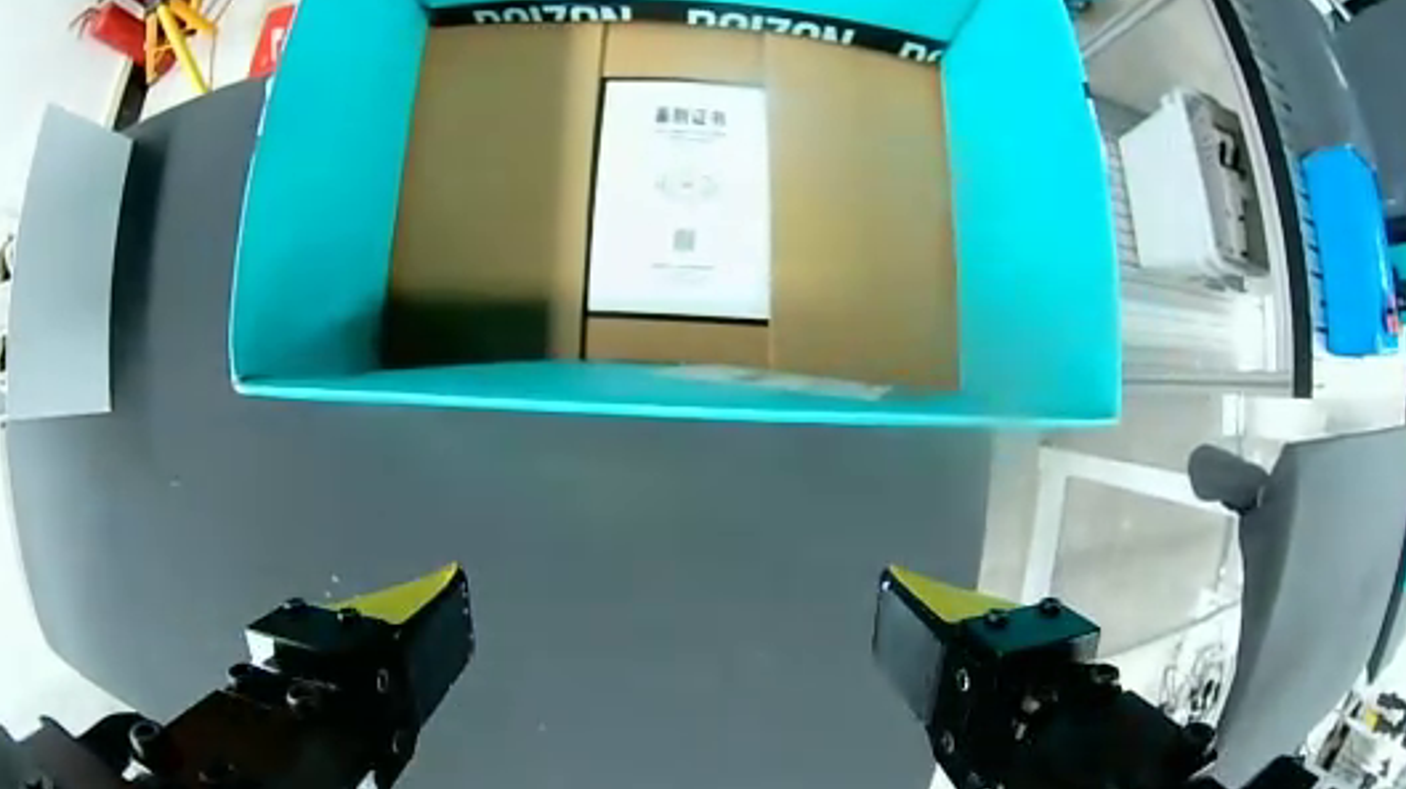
Teleop here, how wide is the white paper sheet at (681, 195) so I can set the jaws in millimetres? Return JSON.
Answer:
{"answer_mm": 112}
I'm wondering how far the teal box at (301, 150) is from the white paper sheet at (681, 195). (in millimetres) Return JSON.
Answer:
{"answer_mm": 233}
distance camera the teal box at (301, 150)
(in millimetres) Return JSON.
Answer:
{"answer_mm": 223}
